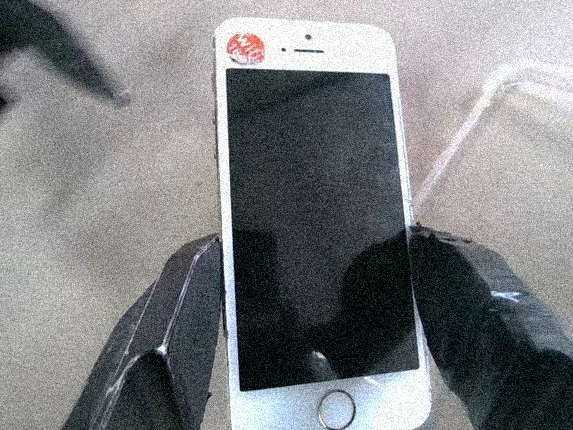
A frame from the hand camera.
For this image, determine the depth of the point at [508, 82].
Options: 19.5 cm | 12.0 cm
12.0 cm
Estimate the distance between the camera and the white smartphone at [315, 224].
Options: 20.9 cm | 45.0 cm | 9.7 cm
9.7 cm
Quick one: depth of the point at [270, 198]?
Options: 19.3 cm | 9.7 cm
9.7 cm
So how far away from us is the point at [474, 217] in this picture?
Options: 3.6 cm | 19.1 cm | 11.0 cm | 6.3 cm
11.0 cm
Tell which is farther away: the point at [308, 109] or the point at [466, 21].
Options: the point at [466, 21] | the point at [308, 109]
the point at [466, 21]
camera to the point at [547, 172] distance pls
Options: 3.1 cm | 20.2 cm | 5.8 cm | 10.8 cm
10.8 cm
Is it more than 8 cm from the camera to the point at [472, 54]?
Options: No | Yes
Yes
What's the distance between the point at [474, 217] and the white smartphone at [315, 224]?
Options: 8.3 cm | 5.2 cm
5.2 cm
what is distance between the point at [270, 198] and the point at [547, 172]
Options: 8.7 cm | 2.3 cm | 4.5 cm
8.7 cm
